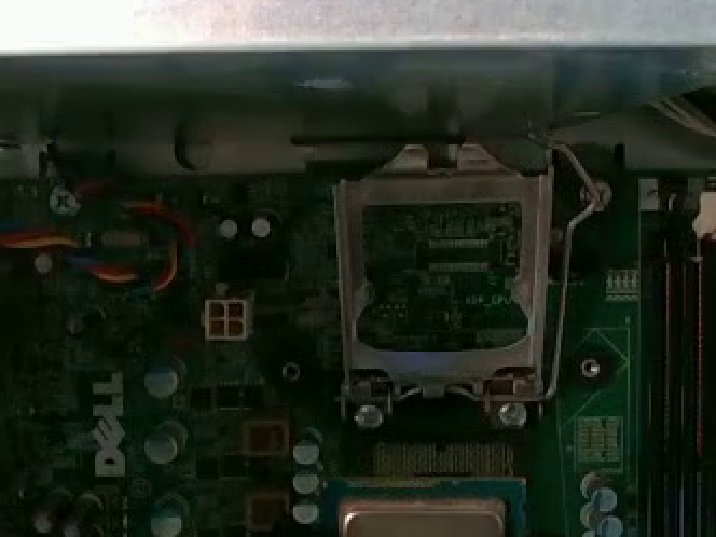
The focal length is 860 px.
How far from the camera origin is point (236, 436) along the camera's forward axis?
220 millimetres

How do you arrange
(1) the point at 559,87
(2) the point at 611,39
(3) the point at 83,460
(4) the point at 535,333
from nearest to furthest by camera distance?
(2) the point at 611,39
(1) the point at 559,87
(4) the point at 535,333
(3) the point at 83,460

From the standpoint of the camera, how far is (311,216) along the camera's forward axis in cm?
21.5

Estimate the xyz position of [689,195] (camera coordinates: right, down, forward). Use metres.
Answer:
(0.080, -0.018, 0.204)

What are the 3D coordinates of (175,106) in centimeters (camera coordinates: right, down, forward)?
(-2.7, -2.4, 12.7)

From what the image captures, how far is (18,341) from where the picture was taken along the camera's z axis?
0.22m

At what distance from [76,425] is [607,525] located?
0.14 m

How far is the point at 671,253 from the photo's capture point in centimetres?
21.1

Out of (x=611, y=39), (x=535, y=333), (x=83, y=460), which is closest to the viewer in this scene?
(x=611, y=39)

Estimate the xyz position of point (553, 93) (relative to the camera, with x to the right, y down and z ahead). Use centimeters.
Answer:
(2.5, -2.3, 10.9)

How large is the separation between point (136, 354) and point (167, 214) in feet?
0.12

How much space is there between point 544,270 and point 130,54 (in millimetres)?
135

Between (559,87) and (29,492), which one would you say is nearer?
(559,87)

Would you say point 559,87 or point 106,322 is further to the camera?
point 106,322

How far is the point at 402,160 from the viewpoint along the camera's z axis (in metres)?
0.19

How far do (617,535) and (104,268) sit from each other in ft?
0.47

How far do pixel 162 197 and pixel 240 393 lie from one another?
53mm

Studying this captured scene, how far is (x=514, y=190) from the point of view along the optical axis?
188 millimetres

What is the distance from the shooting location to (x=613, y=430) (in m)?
0.22

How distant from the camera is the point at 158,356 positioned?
219mm

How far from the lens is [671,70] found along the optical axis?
8.7 centimetres

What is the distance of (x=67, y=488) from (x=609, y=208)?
0.16 m
